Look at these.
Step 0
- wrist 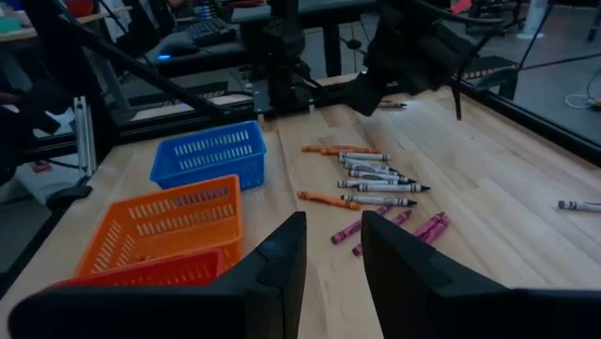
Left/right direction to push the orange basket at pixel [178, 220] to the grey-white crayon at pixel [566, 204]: right.
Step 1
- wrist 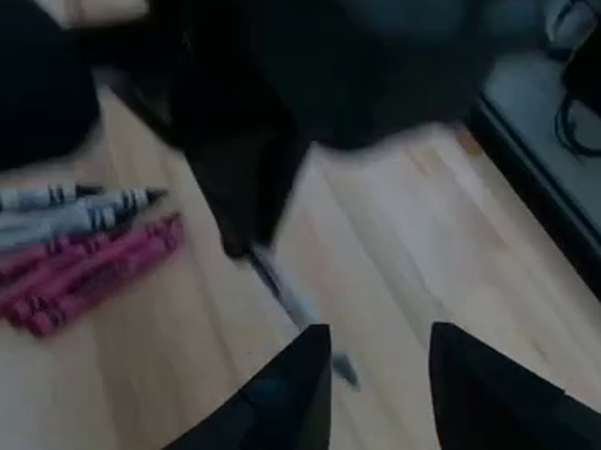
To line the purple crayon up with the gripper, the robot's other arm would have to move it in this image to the right.
